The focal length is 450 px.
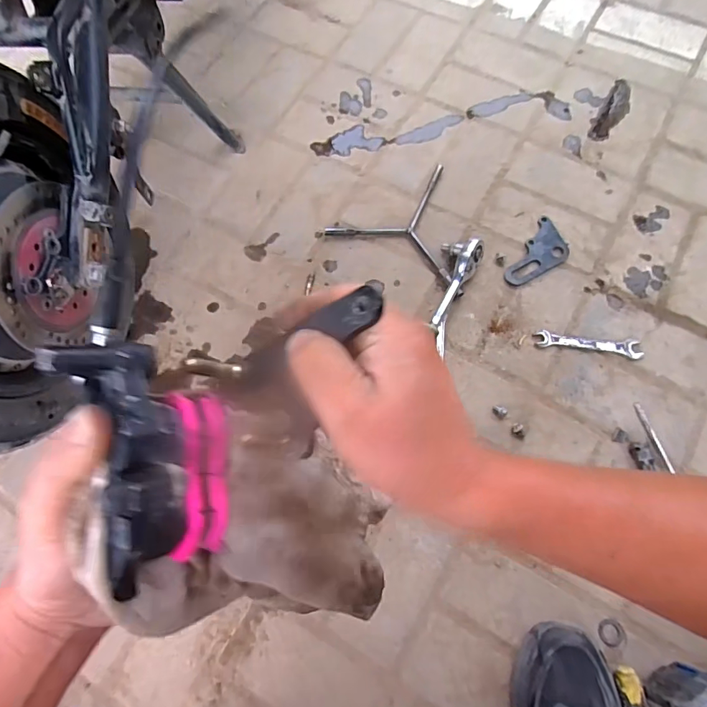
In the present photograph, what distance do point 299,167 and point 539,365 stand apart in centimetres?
51.0

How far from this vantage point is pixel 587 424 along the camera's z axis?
2.048 feet

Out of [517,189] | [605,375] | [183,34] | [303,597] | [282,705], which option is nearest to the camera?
[303,597]

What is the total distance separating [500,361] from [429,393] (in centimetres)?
50.0

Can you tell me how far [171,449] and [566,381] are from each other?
23.05 inches

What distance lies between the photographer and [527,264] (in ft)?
2.287

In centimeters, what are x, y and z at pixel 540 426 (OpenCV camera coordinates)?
(25.5, 9.9, 61.8)

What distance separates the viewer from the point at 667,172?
0.744m

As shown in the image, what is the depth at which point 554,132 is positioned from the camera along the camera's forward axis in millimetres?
779

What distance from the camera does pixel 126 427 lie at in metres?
0.189

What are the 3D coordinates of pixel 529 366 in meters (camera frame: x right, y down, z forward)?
(0.252, 0.018, 0.649)

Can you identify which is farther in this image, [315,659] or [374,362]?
[315,659]

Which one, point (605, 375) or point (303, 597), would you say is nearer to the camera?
point (303, 597)

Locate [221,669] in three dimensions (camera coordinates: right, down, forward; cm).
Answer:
(-16.0, 38.3, 54.8)

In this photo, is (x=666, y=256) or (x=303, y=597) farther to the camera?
(x=666, y=256)

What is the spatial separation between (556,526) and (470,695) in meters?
0.470

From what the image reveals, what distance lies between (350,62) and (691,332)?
0.746m

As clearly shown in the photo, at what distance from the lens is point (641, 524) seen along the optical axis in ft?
0.626

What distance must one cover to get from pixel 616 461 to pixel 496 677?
308 mm

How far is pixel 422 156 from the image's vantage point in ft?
2.501

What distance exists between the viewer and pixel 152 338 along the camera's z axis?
694mm

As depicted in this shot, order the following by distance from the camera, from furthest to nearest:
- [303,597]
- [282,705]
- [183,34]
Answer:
[183,34] > [282,705] > [303,597]

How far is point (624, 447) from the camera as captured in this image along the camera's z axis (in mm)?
609
